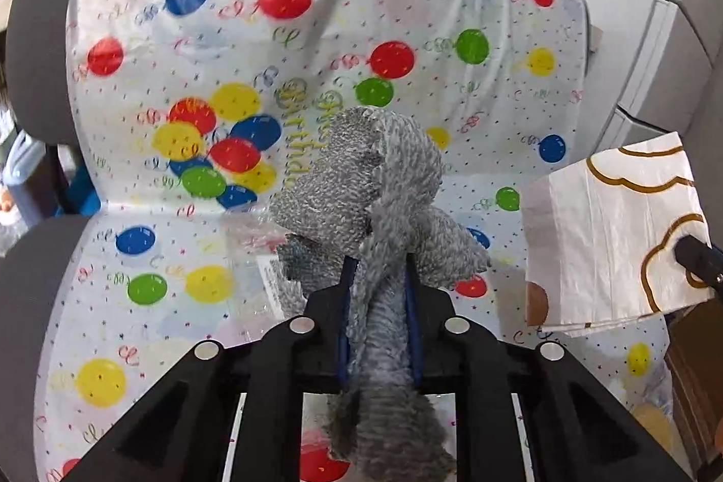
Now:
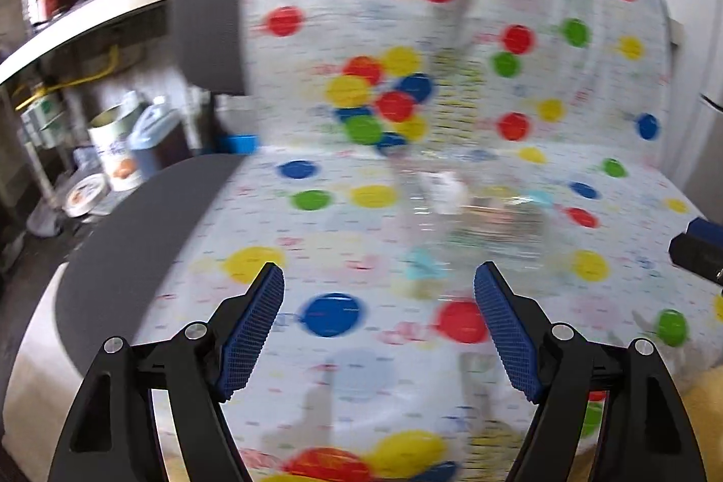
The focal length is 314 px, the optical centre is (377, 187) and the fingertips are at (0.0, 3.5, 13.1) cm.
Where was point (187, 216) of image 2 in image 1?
[39, 312]
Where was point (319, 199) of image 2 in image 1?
[155, 288]
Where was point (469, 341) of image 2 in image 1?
[325, 481]
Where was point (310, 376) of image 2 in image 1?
out of view
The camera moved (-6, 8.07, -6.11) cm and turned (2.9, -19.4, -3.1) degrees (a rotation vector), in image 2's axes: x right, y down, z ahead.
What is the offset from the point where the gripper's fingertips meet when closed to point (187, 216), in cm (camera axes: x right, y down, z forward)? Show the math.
In image 1: (39, 312)
Lens distortion: too large to triangulate
Estimated depth ≈ 29.2 cm
Right of the camera ≈ -20.5 cm
Down from the camera ≈ 3.1 cm
From the fingertips = (right, down, depth) − fingertips = (-20.5, 3.1, 29.2) − (0.0, 3.5, 13.1) = (-20.5, -0.4, 16.1) cm
Between the fingers? no
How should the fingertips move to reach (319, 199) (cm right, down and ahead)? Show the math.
In image 1: (155, 288)
Lens distortion: too large to triangulate
Estimated depth ≈ 32.8 cm
Right of the camera = (x − centre x) × depth ÷ focal length = (319 − 377) × 32.8 ÷ 314 = -6.1 cm
Down from the camera = (y − centre y) × depth ÷ focal length = (199 − 187) × 32.8 ÷ 314 = 1.3 cm
From the fingertips = (right, down, depth) − fingertips = (-6.1, 1.3, 32.8) − (0.0, 3.5, 13.1) = (-6.1, -2.2, 19.7) cm
Between the fingers? no
